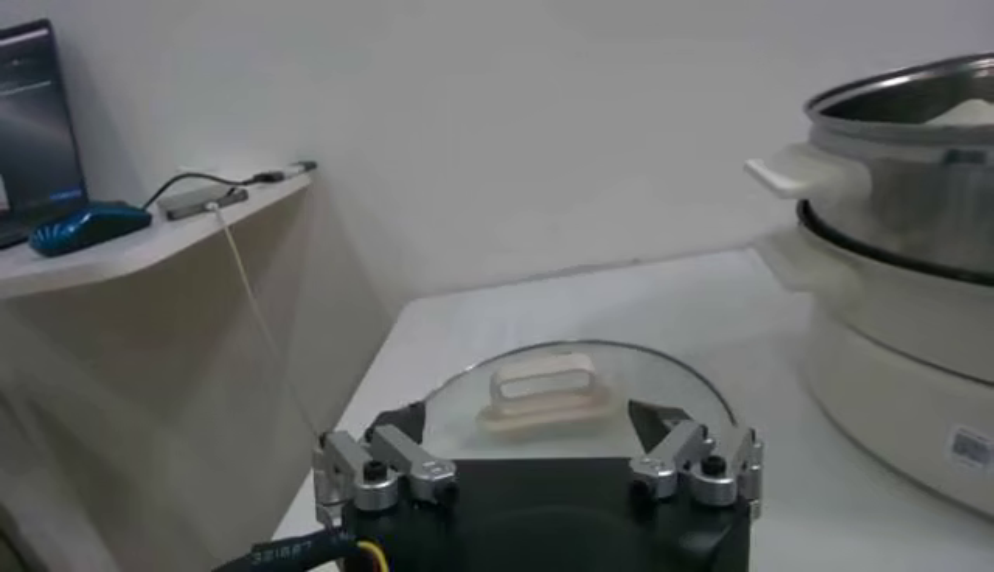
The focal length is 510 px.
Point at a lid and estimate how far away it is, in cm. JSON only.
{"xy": [539, 401], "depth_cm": 40.4}
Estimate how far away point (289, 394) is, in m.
0.861
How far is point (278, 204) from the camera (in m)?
0.725
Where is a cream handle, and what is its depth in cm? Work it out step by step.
Location: (805, 173)
Edge pixels: (747, 170), (868, 170)
Span in pixels = 868 − 747 = 121 px
Actual span ≈ 6.9 cm
Depth = focal length × actual span / span in pixels = 510 × 6.9 / 121 = 29.1 cm
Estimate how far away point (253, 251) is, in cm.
76.3
